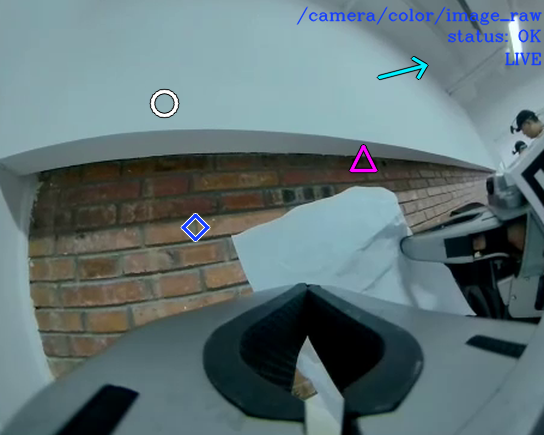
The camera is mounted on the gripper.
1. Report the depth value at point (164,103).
approx. 29.9 centimeters
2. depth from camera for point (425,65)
approx. 144.7 centimeters
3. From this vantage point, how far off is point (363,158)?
approx. 65.5 centimeters
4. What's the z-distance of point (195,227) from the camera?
approx. 41.9 centimeters
